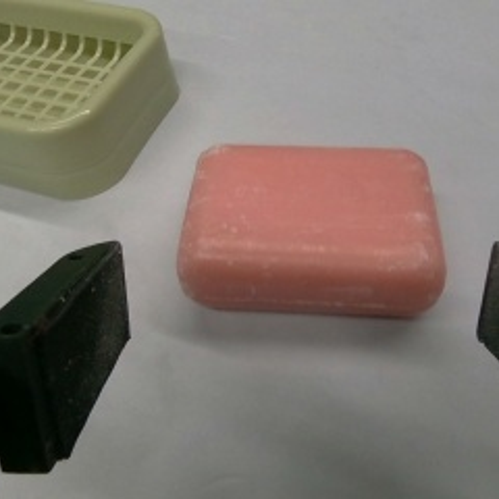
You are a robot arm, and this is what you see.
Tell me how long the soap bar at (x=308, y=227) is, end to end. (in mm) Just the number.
74
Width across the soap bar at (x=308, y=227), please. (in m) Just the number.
0.052
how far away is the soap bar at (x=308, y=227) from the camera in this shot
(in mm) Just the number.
128
